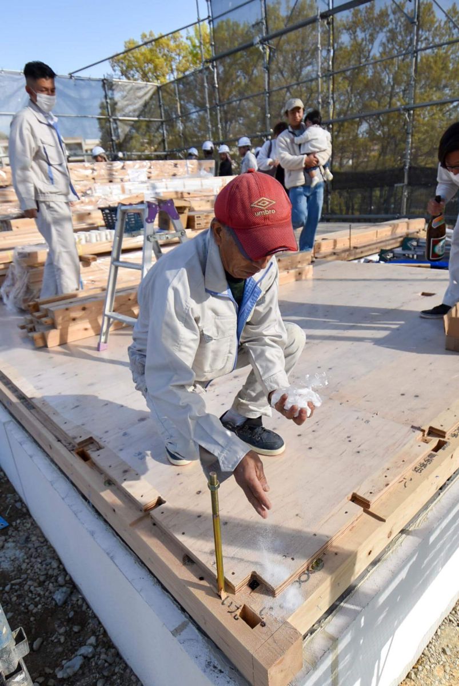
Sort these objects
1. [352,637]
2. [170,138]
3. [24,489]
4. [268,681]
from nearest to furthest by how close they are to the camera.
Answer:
[268,681] → [352,637] → [24,489] → [170,138]

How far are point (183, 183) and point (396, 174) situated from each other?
5.91m

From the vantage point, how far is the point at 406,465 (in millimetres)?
1860

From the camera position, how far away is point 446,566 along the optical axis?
2.08 meters

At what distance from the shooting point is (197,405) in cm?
143

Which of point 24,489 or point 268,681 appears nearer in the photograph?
point 268,681

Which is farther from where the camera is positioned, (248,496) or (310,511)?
(310,511)

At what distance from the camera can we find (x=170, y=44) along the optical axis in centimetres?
2864

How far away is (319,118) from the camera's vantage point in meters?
5.60

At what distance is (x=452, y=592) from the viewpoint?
2242 millimetres

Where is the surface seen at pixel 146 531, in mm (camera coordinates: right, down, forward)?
(-312, 703, 1666)

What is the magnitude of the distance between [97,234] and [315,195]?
2726 mm

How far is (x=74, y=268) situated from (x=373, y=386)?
3.00m

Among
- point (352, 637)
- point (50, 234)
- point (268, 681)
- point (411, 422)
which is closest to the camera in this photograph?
point (268, 681)

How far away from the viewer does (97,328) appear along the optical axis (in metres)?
3.79

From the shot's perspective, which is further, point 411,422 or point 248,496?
point 411,422

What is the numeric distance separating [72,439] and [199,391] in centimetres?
78

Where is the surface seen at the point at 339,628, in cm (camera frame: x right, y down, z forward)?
(36, 92, 144)

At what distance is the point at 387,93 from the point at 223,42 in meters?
6.35

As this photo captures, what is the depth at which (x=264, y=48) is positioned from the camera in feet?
43.0

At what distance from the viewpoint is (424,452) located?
76.7 inches

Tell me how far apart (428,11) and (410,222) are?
5760 millimetres

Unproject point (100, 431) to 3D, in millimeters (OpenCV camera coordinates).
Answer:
(-676, 465, 2334)
